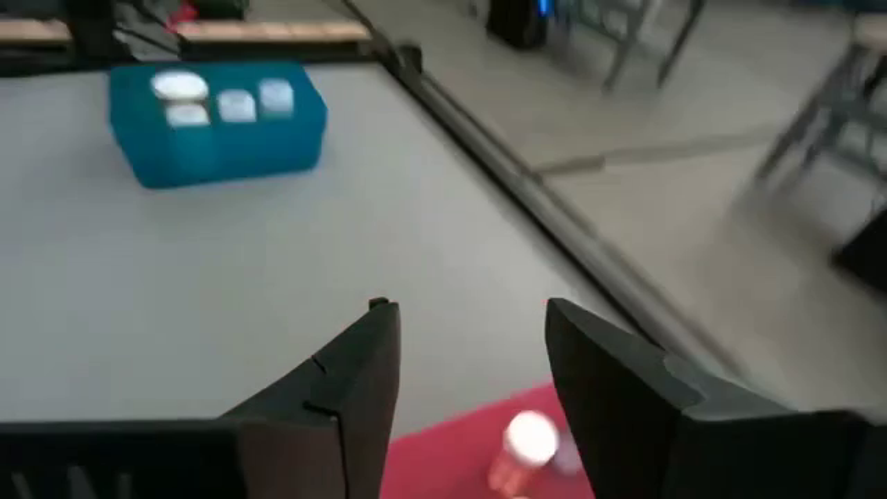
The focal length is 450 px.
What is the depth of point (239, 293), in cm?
34.5
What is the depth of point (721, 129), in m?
2.55
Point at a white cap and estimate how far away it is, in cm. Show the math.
Position in the image: (531, 431)
Endpoints: (510, 422), (554, 454)
Apparent size = sqrt((554 - 510)^2 + (454 - 422)^2) = 54 px
Real size: about 2.8 cm
Distance = focal length * real size / apparent size = 450 * 2.8 / 54 = 23.3 cm
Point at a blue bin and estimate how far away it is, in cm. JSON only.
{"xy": [223, 151], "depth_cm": 42.1}
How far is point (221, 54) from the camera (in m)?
0.61
